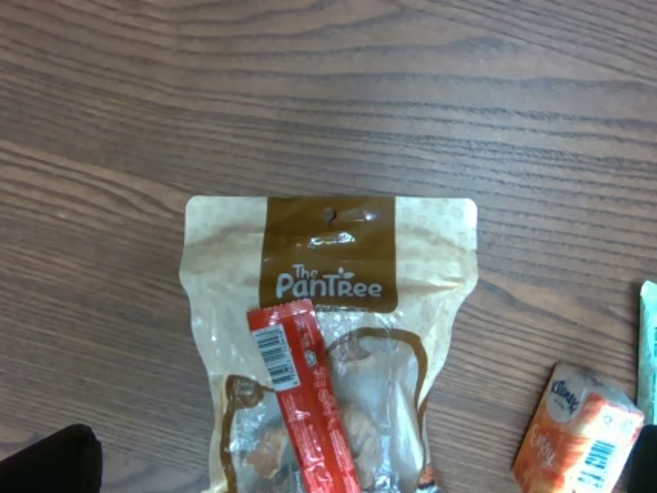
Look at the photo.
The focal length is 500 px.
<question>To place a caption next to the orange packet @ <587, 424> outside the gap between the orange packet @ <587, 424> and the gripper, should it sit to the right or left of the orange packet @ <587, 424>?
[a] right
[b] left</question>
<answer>[a] right</answer>
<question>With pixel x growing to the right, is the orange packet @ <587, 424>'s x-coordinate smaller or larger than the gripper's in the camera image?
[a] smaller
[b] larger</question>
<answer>[b] larger</answer>
